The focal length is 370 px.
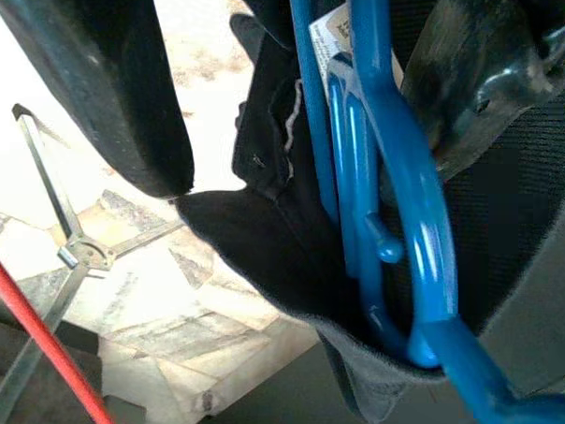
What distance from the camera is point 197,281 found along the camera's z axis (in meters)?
1.042

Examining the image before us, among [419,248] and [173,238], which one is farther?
[173,238]

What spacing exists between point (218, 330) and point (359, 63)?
1182 mm

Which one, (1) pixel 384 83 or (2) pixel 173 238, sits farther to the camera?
(2) pixel 173 238

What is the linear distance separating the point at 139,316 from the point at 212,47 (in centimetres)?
77.4

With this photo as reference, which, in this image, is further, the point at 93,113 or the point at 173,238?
the point at 173,238

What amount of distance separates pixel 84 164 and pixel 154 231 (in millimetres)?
220

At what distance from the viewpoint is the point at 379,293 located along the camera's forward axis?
97 millimetres

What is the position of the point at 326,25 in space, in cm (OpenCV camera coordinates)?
(1.2, -5.1, 10.4)

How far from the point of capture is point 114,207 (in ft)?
2.862

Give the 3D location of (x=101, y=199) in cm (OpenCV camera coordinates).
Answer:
(-41.6, -2.8, 85.7)

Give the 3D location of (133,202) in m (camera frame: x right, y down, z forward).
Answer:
(-0.349, -0.022, 0.873)

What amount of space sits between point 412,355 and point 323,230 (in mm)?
51

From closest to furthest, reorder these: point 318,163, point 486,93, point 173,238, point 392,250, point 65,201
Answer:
1. point 486,93
2. point 392,250
3. point 318,163
4. point 65,201
5. point 173,238

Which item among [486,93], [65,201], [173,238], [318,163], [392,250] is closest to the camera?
[486,93]

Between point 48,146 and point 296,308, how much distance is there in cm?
85.7

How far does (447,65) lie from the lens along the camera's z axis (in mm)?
67

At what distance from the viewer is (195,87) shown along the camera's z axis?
0.756 meters

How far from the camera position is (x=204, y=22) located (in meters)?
0.693

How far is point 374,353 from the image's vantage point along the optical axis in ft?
0.262

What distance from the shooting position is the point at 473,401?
62 mm

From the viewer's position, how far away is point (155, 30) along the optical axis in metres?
0.069

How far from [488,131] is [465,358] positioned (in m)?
0.040
